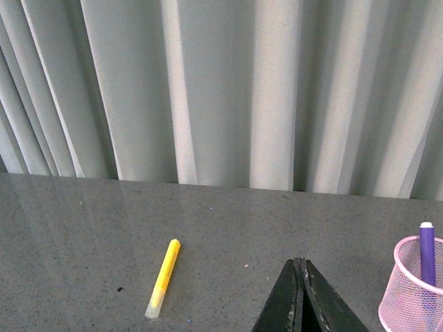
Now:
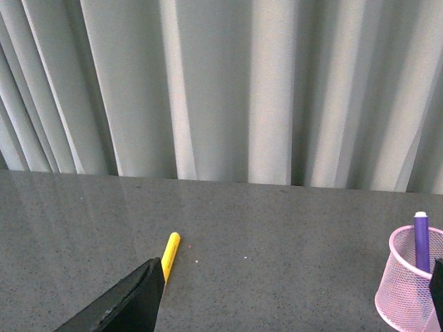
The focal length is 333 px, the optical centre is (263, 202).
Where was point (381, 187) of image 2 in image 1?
[385, 193]
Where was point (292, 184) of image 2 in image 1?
[295, 190]
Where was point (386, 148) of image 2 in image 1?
[390, 154]
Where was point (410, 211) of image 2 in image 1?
[414, 218]
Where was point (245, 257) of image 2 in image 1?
[246, 265]
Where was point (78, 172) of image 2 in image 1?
[78, 175]
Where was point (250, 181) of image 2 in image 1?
[252, 186]
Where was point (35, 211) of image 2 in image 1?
[33, 215]
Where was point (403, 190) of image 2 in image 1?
[407, 197]
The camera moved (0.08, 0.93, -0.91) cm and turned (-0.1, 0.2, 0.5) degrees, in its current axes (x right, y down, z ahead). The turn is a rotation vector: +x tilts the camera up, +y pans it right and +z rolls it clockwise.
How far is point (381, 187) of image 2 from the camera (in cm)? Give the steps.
In image 1: (385, 193)
Lens distortion: small
With the camera's turn undone = (385, 193) rotated by (0.1, -0.2, -0.5) degrees = (384, 191)
Shift in y = 191 - 187 = 4 px, too small to triangulate
Depth by eye ~ 67.9 cm
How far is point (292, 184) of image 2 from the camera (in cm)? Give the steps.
In image 1: (295, 190)
Lens distortion: small
With the camera's turn undone = (295, 190) rotated by (0.1, -0.2, -0.5) degrees = (294, 189)
Shift in y = 189 - 184 = 5 px, too small to triangulate
Depth by eye ~ 69.8 cm
